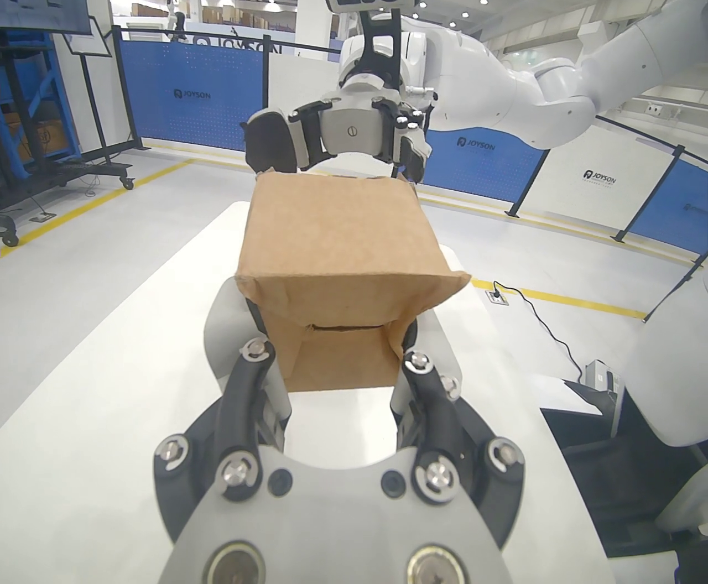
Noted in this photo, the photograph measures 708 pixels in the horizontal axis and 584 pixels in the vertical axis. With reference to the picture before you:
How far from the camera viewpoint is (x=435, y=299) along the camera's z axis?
101 millimetres

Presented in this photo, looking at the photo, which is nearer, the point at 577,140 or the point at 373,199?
the point at 373,199

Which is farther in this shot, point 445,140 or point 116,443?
point 445,140

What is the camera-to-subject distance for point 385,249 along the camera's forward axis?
9.8cm

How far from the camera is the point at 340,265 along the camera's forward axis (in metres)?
0.09

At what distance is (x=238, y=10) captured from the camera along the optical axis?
349.8 centimetres

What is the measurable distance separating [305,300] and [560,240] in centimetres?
353.8

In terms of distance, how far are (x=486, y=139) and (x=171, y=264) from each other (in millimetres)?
3252

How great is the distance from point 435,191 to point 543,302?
5.996 ft

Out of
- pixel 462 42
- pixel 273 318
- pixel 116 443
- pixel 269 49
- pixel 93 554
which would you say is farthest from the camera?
pixel 269 49

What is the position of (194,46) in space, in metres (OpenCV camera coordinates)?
(-1.355, -2.362, 2.307)

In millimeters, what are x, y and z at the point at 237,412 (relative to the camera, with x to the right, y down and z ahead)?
(-27, 31, 71)

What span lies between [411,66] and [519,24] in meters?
6.45

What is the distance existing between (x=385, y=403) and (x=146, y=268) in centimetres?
153.1

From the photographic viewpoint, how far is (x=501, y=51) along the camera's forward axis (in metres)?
4.33

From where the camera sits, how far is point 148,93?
2583 mm

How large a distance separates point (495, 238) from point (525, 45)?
4209mm

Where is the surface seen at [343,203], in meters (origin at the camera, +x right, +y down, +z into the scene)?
(0.002, -0.040, 0.113)

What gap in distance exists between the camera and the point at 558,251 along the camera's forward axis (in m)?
2.44

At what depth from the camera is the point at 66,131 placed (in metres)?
2.05

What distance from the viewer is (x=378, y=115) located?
0.700ft

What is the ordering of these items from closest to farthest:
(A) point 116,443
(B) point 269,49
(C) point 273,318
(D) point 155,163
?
(C) point 273,318 → (A) point 116,443 → (B) point 269,49 → (D) point 155,163

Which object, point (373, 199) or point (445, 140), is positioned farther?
point (445, 140)
